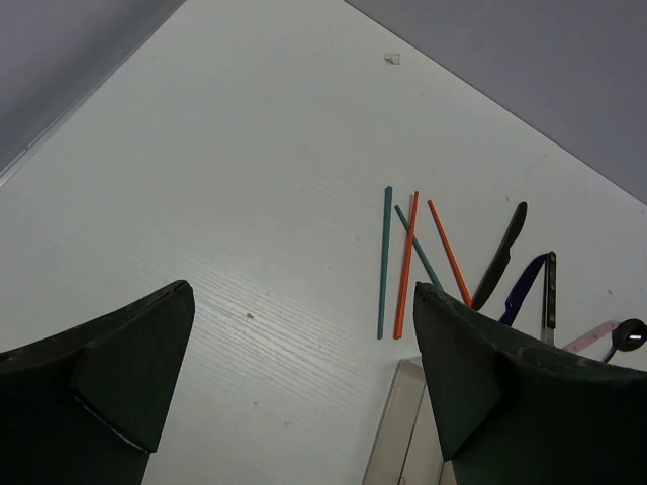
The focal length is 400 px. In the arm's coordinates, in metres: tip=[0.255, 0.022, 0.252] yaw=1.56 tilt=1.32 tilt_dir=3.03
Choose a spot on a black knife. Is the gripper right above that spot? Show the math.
Black knife: pixel (492, 275)
Going straight down, the gripper lands at: (211, 365)
Offset right in the picture ≈ 0.334 m
Offset up in the picture ≈ 0.124 m
Picture right, in the arm's axes = (cos(yaw), sin(yaw)) = (cos(1.56), sin(1.56)) = (0.011, 1.000)
Picture up, in the arm's axes = (-sin(yaw), cos(yaw)) = (-1.000, 0.011)
Move = offset right × picture right + offset up × picture up = 0.334 × (0.011, 1.000) + 0.124 × (-1.000, 0.011) = (-0.120, 0.335) m
Goal = tip + move = (0.255, 0.022) + (-0.120, 0.335) = (0.135, 0.357) m
Length of the move = √((-0.120)² + 0.335²) = 0.356 m
Lined up (within 0.02 m)? 0.356 ≥ 0.02, so no
